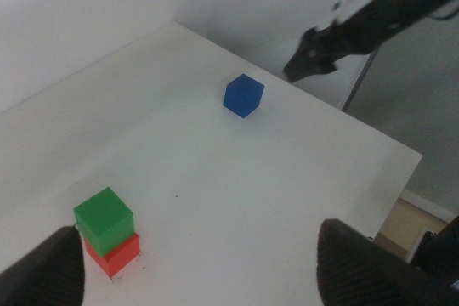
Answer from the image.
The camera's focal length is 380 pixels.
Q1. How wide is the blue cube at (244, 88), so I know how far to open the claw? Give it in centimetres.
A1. 6.9

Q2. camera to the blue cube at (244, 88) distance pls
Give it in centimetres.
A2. 67.9

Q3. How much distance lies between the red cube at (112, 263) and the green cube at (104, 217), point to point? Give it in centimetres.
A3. 7.3

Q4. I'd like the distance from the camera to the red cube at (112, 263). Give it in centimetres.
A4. 47.5

